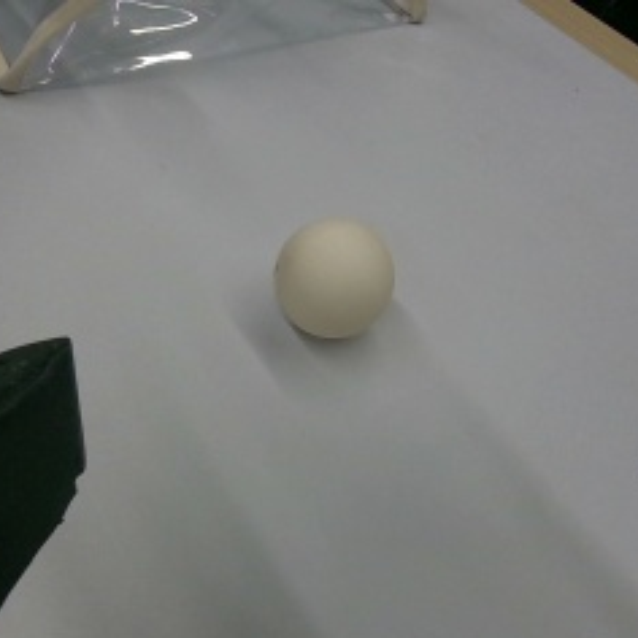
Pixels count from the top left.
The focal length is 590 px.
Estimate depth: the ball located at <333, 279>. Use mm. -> 178 mm.
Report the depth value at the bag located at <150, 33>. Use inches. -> 11.8 in.
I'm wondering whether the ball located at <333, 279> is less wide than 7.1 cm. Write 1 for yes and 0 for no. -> 1
